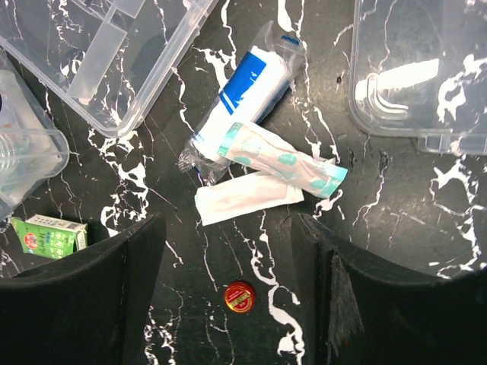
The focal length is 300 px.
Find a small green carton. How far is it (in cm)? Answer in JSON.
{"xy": [48, 234], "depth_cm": 27.0}
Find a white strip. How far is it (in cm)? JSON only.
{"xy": [248, 196], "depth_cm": 23.1}
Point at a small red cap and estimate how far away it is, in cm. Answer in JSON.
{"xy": [240, 296], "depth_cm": 24.8}
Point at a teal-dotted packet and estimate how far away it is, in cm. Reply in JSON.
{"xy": [285, 160], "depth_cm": 20.0}
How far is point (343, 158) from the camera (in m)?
0.216
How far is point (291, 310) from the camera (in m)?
0.247
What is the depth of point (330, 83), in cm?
21.0
